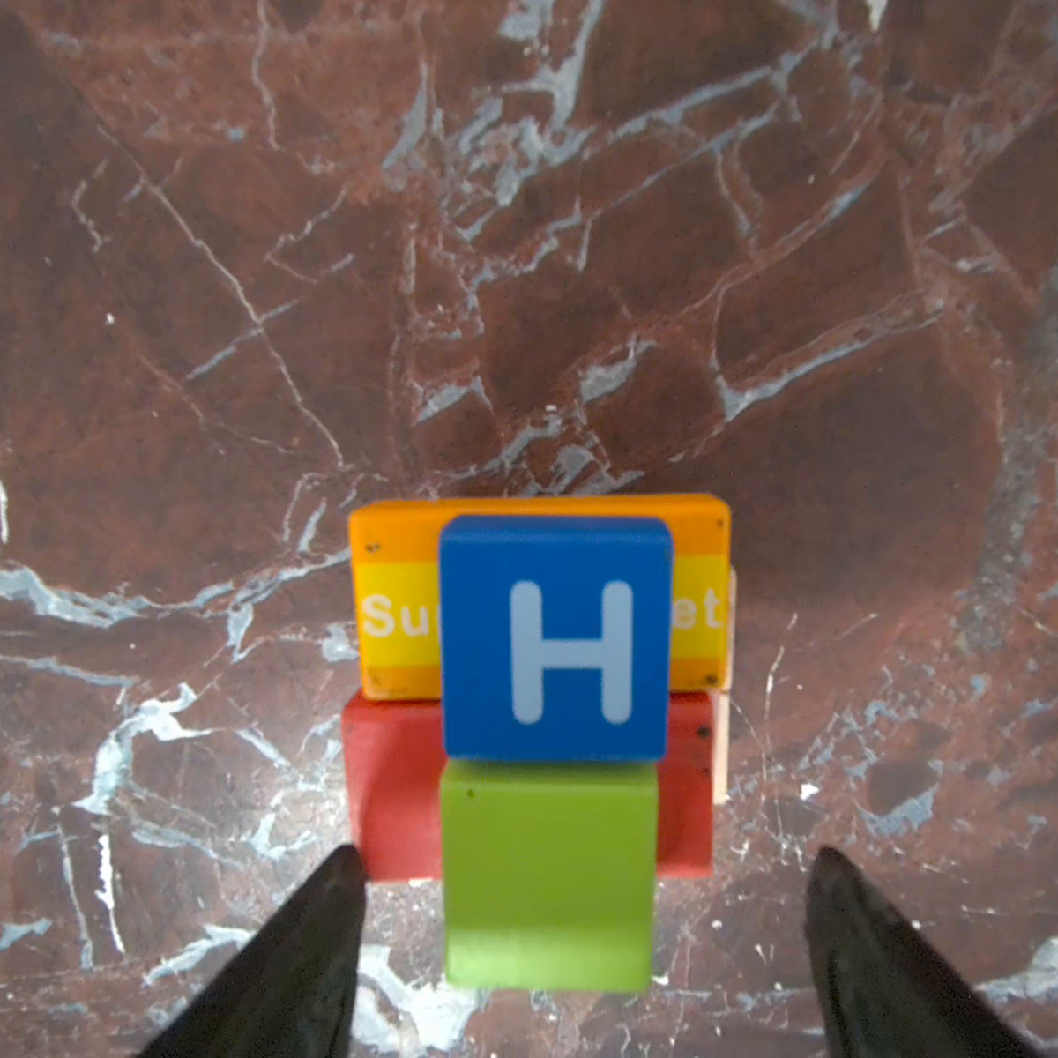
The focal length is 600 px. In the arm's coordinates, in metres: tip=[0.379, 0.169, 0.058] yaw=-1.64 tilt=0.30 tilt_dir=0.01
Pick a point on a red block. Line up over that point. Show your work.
Red block: pixel (391, 733)
Where the gripper would land: (572, 874)
Gap right in the picture ≈ -0.028 m
Gap up in the picture ≈ 0.020 m
Picture right, in the arm's axes = (cos(yaw), sin(yaw)) = (cos(-1.64), sin(-1.64)) = (-0.069, -0.998)
Picture up, in the arm's axes = (-sin(yaw), cos(yaw)) = (0.998, -0.069)
Move = gap right × picture right + gap up × picture up = -0.028 × (-0.069, -0.998) + 0.020 × (0.998, -0.069) = (0.022, 0.027) m
Goal = tip + move = (0.379, 0.169) + (0.022, 0.027) = (0.401, 0.196) m
Distance to move = √(0.022² + 0.027²) = 0.035 m
Lined up already (within 0.02 m)? 0.035 ≥ 0.02, so no
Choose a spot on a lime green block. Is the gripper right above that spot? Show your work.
Lime green block: pixel (550, 831)
Where the gripper would land: (572, 874)
Gap right in the picture ≈ -0.002 m
Gap up in the picture ≈ 0.015 m
Picture right, in the arm's axes = (cos(yaw), sin(yaw)) = (cos(-1.64), sin(-1.64)) = (-0.069, -0.998)
Picture up, in the arm's axes = (-sin(yaw), cos(yaw)) = (0.998, -0.069)
Move = gap right × picture right + gap up × picture up = -0.002 × (-0.069, -0.998) + 0.015 × (0.998, -0.069) = (0.015, 0.001) m
Goal = tip + move = (0.379, 0.169) + (0.015, 0.001) = (0.394, 0.170) m
Distance to move = √(0.015² + 0.001²) = 0.015 m
Lined up (within 0.02 m)? 0.015 < 0.02, so yes
